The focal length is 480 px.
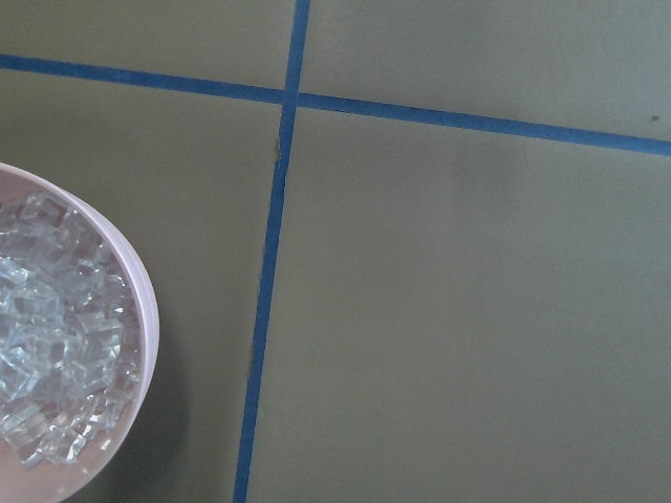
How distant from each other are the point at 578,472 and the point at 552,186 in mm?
215

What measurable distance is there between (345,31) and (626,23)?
201mm

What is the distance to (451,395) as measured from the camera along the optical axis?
1.179 feet

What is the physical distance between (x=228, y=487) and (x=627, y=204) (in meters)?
0.361

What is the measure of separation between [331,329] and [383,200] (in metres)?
0.102

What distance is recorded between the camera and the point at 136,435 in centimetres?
36.2

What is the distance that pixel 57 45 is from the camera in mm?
345

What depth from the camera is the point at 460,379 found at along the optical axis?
1.177 ft

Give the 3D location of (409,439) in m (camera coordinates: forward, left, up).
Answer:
(0.361, -0.054, -0.141)

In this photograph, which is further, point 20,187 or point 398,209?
point 398,209

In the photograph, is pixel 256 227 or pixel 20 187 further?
pixel 256 227

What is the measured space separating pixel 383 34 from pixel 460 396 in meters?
0.270

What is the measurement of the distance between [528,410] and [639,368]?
0.087 metres

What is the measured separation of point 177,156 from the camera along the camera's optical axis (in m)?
0.350

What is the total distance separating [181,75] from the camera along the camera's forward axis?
0.347 m

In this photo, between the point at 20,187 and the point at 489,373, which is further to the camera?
the point at 489,373

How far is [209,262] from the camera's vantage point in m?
0.354

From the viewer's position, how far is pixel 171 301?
14.02 inches

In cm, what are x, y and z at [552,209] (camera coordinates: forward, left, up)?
(35.2, -15.6, 3.0)

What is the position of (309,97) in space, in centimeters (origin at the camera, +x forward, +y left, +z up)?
(34.8, 1.9, 10.9)

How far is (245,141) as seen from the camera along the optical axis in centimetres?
34.9
